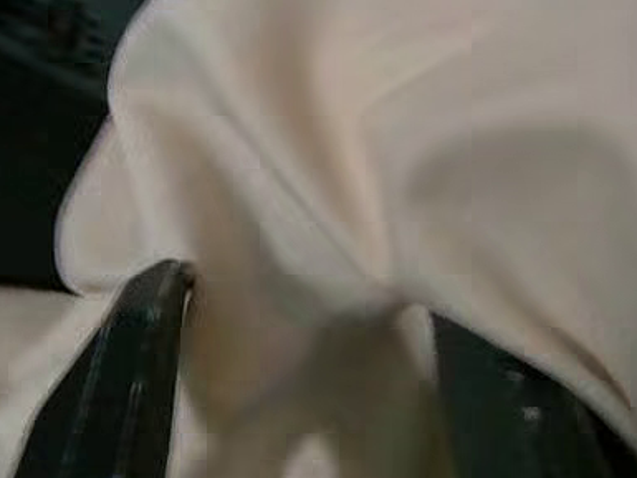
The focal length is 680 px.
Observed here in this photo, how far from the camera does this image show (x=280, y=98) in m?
0.106

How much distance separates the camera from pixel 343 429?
0.110 m

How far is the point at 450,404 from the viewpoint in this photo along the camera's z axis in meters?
0.084

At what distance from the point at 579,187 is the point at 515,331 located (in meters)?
0.017

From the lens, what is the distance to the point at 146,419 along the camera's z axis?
0.079 m

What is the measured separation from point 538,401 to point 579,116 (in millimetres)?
30

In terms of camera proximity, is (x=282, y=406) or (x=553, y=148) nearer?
(x=553, y=148)

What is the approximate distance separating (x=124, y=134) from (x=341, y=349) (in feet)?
0.167

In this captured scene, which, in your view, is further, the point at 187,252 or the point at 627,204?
the point at 187,252

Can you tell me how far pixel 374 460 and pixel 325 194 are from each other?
4.3 cm

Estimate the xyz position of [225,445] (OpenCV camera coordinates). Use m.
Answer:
(-0.015, 0.032, 0.107)

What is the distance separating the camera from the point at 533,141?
0.247 ft

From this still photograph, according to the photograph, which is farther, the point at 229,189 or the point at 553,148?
the point at 229,189

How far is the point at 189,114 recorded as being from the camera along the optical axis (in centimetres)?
11.1

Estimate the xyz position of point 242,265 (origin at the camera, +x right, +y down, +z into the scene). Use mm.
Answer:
(-12, 4, 106)

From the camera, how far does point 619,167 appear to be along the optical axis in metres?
0.070

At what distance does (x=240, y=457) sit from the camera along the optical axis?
0.356ft

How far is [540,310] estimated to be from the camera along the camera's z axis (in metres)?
0.075

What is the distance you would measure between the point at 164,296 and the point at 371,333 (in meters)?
0.032

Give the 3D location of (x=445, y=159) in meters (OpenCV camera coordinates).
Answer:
(0.015, -0.010, 0.082)
